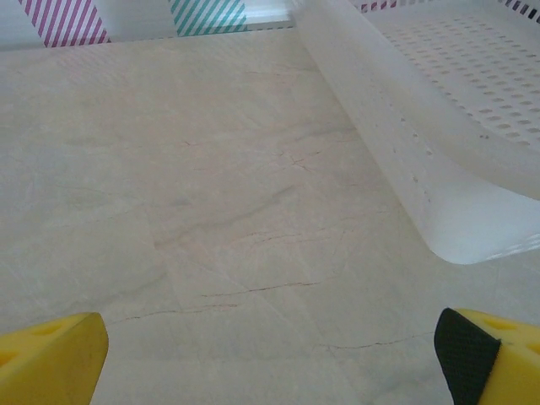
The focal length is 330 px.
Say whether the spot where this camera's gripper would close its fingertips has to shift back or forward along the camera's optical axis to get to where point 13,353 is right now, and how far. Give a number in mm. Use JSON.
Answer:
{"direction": "back", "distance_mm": 22}

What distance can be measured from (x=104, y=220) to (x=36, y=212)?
0.175 feet

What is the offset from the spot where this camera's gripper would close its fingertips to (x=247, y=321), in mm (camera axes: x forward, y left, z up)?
(72, 11, -23)

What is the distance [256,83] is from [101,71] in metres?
0.174

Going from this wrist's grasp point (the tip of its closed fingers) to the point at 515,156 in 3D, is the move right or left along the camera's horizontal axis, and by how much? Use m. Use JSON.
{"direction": "right", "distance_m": 0.058}

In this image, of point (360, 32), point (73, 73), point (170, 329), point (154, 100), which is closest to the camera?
point (360, 32)

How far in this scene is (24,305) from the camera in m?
0.181

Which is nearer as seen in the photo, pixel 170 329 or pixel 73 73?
pixel 170 329

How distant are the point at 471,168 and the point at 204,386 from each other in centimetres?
13.7

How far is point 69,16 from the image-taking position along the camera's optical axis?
1.289ft

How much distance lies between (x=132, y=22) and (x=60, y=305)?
35.4 cm

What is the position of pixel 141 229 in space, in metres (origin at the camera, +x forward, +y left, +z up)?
(0.208, 0.078, -0.016)

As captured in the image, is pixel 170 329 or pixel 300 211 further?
pixel 300 211

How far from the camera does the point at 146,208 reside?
218 mm

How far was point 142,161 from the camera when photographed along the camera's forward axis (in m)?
0.249

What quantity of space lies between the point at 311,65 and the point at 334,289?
22.8cm

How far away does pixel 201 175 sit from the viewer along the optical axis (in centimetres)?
23.4

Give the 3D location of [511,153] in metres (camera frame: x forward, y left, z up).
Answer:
(0.078, -0.059, 0.012)

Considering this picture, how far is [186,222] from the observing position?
208 mm

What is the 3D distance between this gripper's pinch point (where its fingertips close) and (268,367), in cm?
7.0

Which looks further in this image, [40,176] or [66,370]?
[40,176]

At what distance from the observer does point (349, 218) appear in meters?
0.199

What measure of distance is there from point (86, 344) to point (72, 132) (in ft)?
0.816

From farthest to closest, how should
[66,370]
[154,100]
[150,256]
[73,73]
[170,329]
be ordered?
[73,73] > [154,100] > [150,256] > [170,329] > [66,370]

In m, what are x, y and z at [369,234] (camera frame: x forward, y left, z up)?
(0.191, -0.059, -0.018)

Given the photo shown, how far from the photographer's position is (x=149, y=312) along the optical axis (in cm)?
17.2

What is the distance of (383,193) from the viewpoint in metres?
0.208
